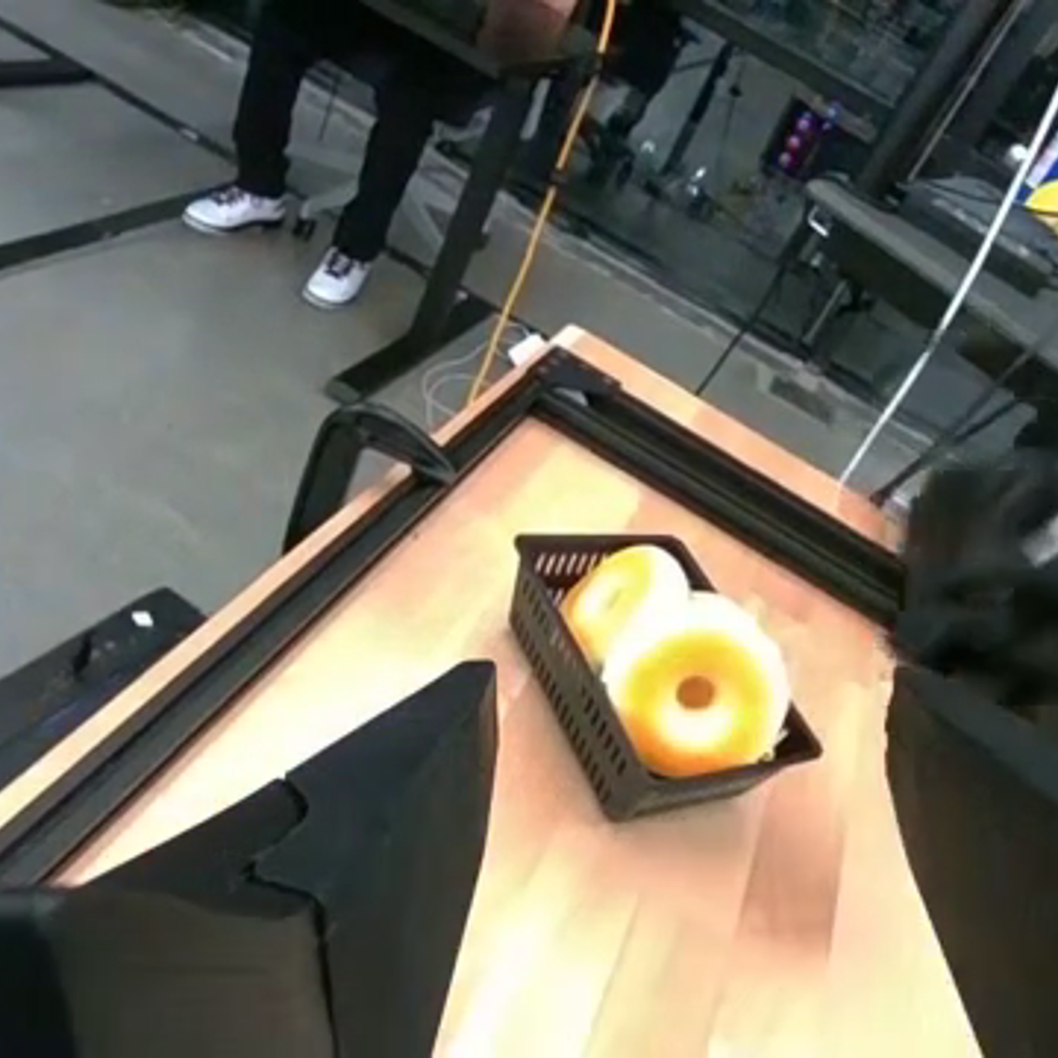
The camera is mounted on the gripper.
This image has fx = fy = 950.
- Would the yellow-orange pastry at column 697, row 689 be narrow enough for fingers opened to 3.6cm? Return a boolean.
= false
- To be centred horizontally in the shot, must the yellow-orange pastry at column 697, row 689 move to the right or to the left?
= left
